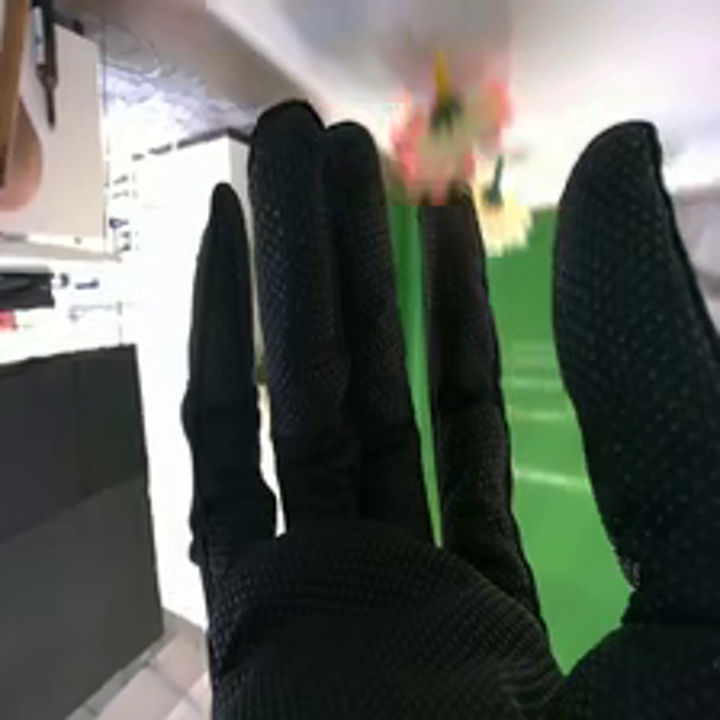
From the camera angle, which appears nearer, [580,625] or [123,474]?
[123,474]

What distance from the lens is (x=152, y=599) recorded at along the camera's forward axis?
28.93 inches

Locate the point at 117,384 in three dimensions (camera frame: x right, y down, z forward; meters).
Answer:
(-0.479, 0.029, 0.701)

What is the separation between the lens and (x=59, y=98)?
1.599 meters

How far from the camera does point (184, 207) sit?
2724mm

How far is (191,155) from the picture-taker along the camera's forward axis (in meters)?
2.701

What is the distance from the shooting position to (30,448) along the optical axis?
0.578 m

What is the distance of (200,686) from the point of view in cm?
277.8

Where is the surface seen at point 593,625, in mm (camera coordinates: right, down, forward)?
(747, 490, 1172)

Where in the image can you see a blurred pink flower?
(432, 149)

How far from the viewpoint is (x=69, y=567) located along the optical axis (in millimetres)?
612

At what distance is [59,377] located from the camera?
24.62 inches

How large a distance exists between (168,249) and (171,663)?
6.213 feet

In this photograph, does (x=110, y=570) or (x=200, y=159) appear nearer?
(x=110, y=570)

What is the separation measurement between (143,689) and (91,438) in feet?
9.348

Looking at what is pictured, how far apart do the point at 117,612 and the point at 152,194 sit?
258.5cm

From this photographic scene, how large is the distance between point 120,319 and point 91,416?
2.754 metres

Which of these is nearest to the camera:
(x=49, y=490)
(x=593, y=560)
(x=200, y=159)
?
(x=49, y=490)
